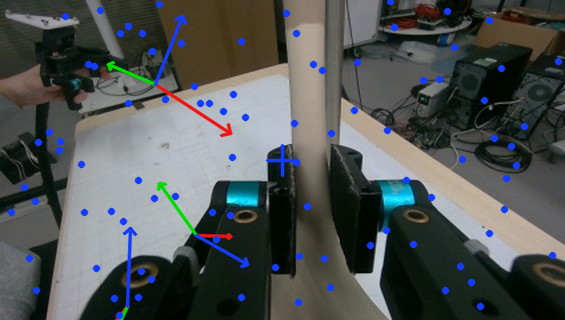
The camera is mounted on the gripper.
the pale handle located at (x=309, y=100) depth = 9.7cm
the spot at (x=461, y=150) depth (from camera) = 147.5cm
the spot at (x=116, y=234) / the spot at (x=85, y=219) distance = 6.9cm
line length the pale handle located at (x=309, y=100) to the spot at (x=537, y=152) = 180.1cm
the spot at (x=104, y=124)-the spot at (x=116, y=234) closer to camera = the spot at (x=116, y=234)
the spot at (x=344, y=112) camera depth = 61.5cm
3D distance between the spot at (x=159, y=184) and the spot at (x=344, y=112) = 38.9cm
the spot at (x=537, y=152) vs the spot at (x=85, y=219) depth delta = 97.0cm
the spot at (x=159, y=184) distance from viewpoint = 48.1cm
